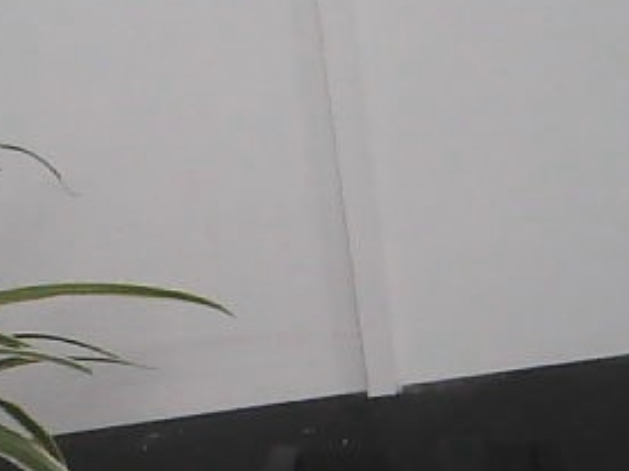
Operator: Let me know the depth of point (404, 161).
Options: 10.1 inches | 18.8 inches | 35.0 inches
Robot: 35.0 inches
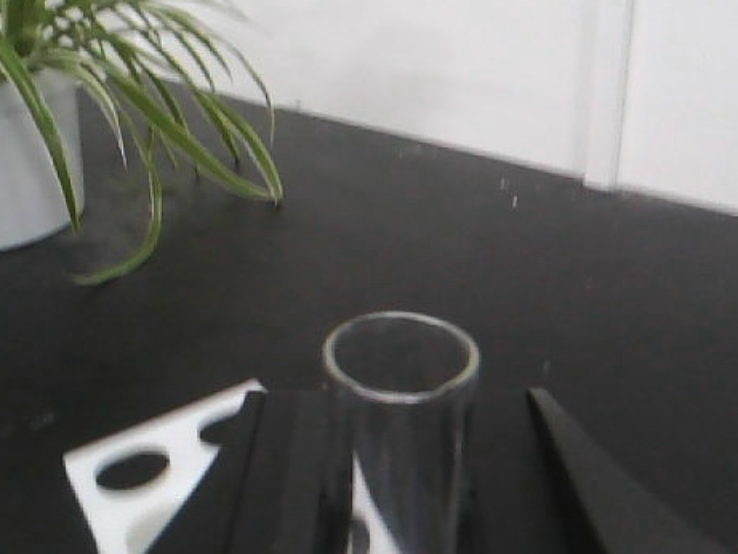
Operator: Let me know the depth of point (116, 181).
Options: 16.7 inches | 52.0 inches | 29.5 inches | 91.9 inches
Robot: 29.5 inches
